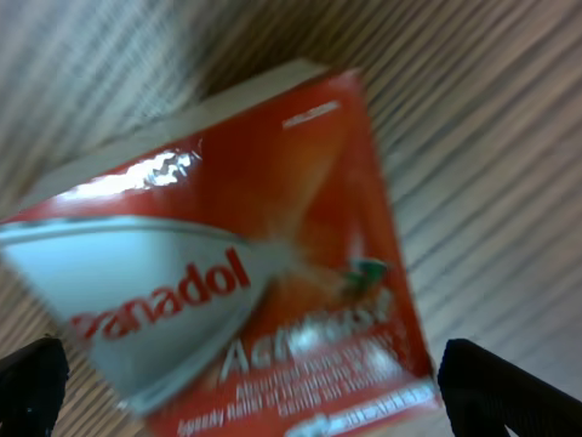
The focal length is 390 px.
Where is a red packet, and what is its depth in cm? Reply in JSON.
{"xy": [198, 244], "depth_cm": 7.2}
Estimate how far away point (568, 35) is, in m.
0.092
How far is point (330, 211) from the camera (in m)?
0.070
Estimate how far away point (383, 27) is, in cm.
8.8
